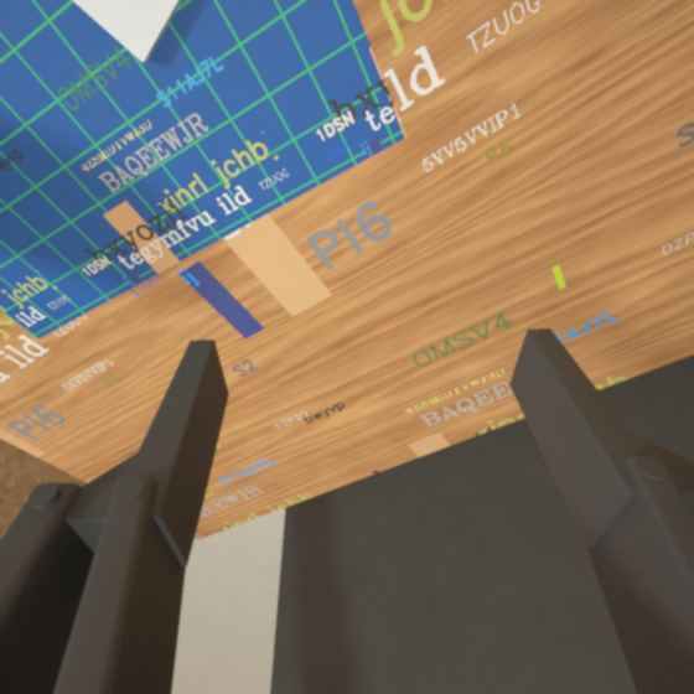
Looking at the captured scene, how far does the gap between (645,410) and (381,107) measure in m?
0.42

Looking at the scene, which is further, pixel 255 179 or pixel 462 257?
pixel 462 257

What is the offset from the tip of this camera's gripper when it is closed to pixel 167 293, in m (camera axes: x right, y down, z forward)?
(-0.113, -0.037, 0.131)

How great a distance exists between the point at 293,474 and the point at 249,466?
0.128 feet

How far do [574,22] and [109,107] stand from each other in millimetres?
201

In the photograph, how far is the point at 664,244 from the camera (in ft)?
0.79

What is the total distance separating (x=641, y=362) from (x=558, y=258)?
12.2 cm

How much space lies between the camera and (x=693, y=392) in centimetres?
42.8

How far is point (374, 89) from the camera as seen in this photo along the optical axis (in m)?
0.19

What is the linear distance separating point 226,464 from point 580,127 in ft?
1.11

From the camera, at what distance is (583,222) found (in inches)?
9.12

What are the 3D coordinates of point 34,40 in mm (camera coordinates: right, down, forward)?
(-127, -124, 172)

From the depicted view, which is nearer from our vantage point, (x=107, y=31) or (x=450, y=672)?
(x=107, y=31)

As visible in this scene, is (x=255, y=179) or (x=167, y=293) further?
(x=167, y=293)

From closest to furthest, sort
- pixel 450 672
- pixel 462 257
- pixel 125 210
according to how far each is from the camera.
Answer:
pixel 125 210 → pixel 462 257 → pixel 450 672

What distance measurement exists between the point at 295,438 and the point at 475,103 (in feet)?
0.85

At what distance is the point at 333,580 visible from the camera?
1.670 feet

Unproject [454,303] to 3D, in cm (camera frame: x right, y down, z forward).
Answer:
(6.7, -2.7, 26.4)

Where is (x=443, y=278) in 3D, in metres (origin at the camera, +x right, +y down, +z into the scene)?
(0.057, -0.041, 0.252)

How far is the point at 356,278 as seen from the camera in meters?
0.25

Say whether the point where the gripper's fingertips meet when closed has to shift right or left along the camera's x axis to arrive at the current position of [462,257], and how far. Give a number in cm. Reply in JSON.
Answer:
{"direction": "right", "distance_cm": 5.9}

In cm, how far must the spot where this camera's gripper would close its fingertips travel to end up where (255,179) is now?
13.6

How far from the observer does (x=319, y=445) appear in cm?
35.3

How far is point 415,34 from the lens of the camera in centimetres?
17.5

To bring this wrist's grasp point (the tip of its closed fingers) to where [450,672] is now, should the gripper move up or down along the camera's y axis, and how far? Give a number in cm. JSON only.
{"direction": "down", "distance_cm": 29.2}

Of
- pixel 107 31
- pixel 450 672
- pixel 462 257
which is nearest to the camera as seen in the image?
pixel 107 31

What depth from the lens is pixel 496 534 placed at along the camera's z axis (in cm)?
44.3
